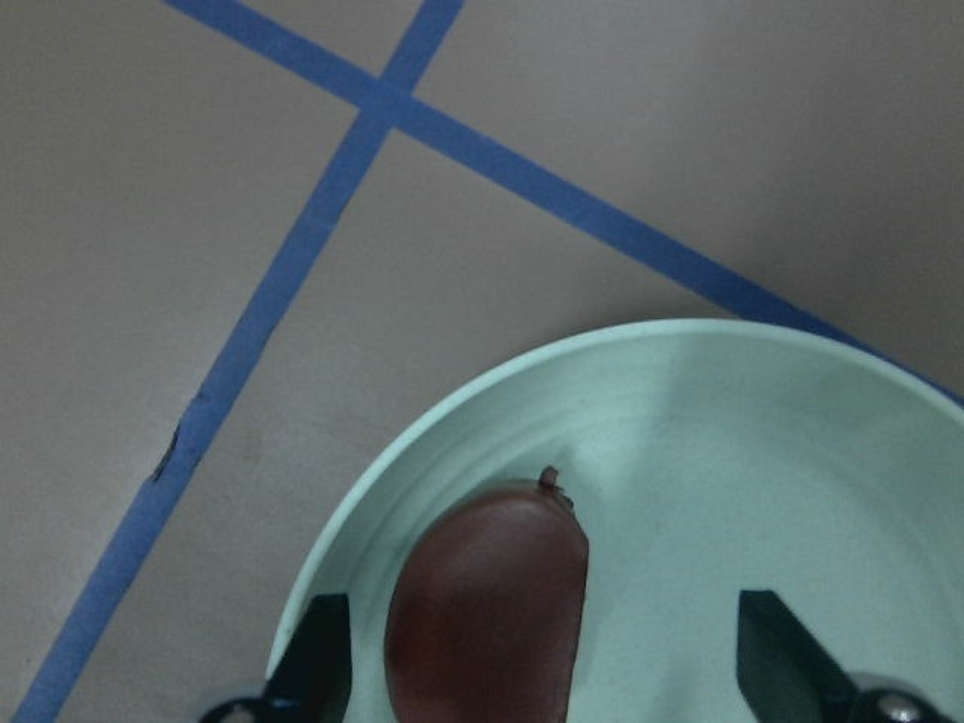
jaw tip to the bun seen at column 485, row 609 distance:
2.3 centimetres
